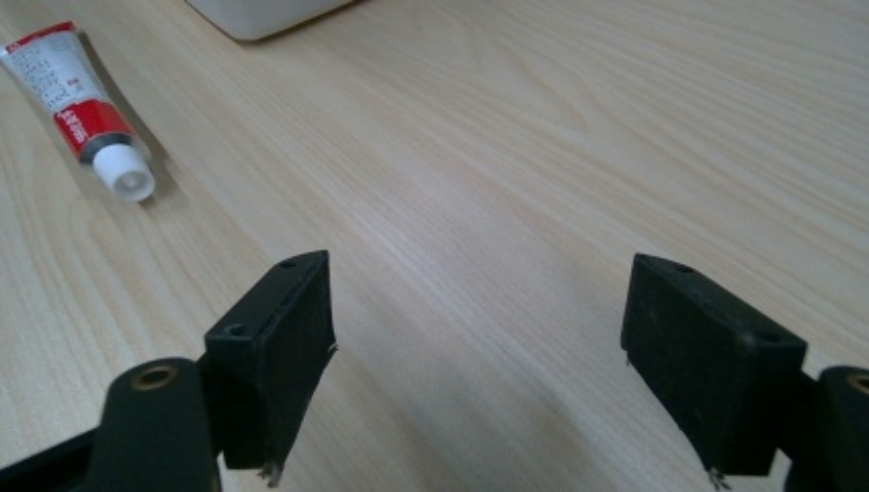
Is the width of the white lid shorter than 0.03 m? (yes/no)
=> Yes.
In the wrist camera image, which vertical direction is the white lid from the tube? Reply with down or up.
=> Down.
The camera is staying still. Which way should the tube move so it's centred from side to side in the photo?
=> Right.
